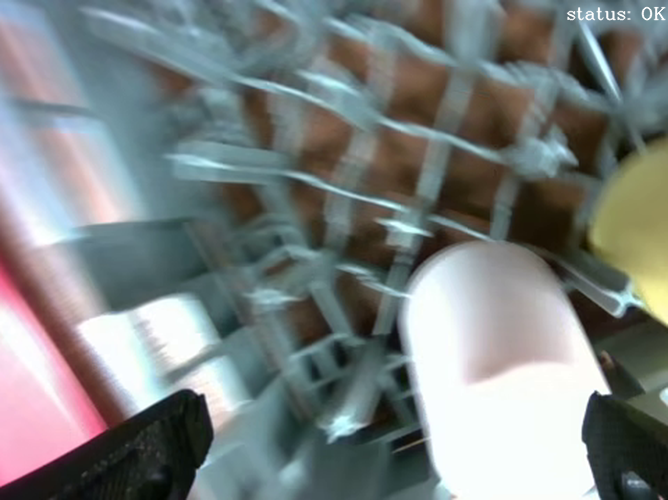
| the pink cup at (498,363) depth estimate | 5.3 inches. |
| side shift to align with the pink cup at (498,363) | Right by 1.2 inches. |
